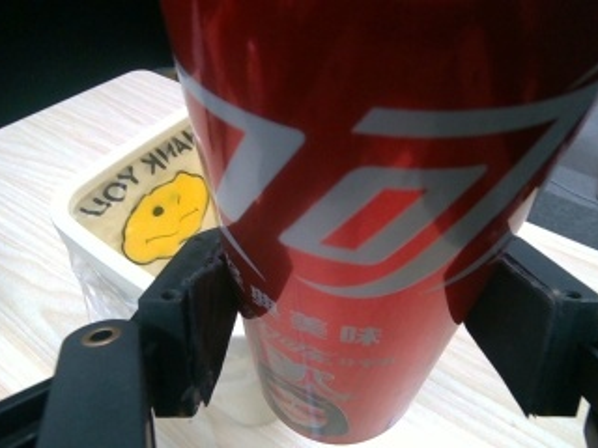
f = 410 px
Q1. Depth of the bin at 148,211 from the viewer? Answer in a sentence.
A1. The bin at 148,211 lies at roughly 11.6 inches from the camera.

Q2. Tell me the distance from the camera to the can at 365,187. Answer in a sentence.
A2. The distance from the camera to the can at 365,187 comes out to 1.9 inches.

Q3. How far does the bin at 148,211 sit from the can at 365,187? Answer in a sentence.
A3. A straight line from the can at 365,187 to the bin at 148,211 would be 10.7 inches long.

